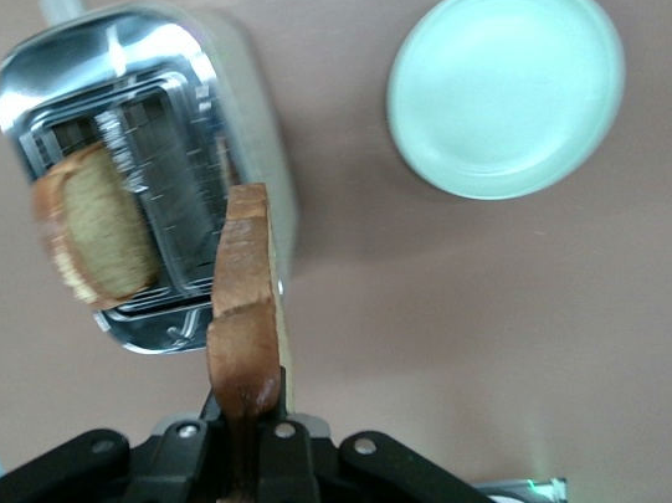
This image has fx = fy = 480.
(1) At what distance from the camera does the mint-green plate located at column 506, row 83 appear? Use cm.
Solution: 44.9 centimeters.
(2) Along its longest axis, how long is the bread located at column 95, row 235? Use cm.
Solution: 10.2 centimeters.
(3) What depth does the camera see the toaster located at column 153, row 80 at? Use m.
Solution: 0.300 meters.
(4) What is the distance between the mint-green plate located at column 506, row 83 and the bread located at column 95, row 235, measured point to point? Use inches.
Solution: 15.1 inches.
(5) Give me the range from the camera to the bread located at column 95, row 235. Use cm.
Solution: 31.6 centimeters.
